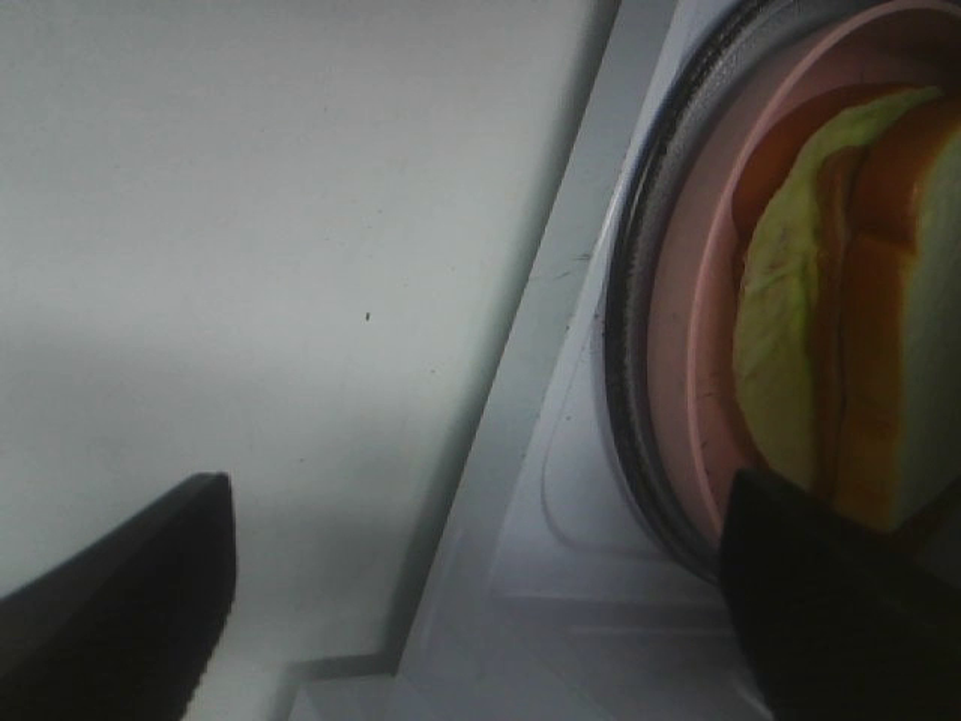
(1) Along the gripper frame's vertical axis, how far is the pink plate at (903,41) from where the gripper points? No need to be exact.
Solution: up: 7 centimetres
(2) How far is the pink plate in front of your fingers, counting only the direction they point? No need to be exact.
Solution: 17 centimetres
(3) Do I correct left or right to get aligned with the pink plate?
Solution: right
